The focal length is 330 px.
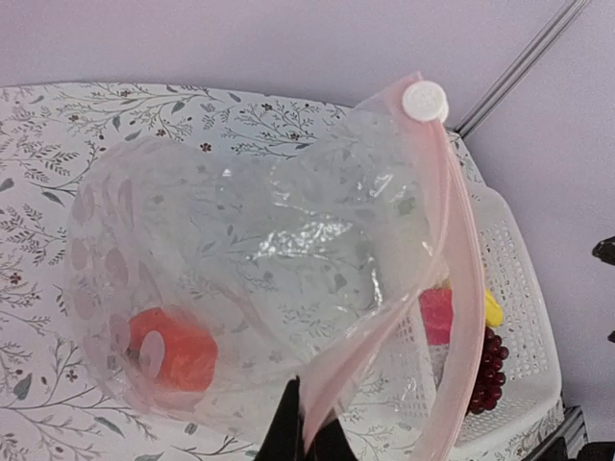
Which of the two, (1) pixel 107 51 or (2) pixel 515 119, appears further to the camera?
(2) pixel 515 119

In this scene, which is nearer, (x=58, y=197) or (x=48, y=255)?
(x=48, y=255)

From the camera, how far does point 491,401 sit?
320 millimetres

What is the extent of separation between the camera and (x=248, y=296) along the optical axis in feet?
1.169

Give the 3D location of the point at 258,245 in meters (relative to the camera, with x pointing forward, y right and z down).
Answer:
(0.391, -0.056, 0.023)

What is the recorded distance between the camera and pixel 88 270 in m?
0.300

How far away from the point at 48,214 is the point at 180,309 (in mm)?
203

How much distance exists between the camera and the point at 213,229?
38.1 cm

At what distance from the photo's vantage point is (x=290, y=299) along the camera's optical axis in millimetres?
371

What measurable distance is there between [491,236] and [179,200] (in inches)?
18.61

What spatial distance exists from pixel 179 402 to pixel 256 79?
0.497 meters

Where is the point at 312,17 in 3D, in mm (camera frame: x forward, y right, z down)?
(438, 13, -323)

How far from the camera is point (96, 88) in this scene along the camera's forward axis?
41.9cm

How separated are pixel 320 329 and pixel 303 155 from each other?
25.8 cm

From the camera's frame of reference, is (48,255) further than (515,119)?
No

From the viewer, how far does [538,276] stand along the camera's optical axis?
58.6 cm

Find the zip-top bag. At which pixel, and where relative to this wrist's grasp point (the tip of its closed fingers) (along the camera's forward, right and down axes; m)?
[289,220], offset (0.325, -0.019, -0.059)

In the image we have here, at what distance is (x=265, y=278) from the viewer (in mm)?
375
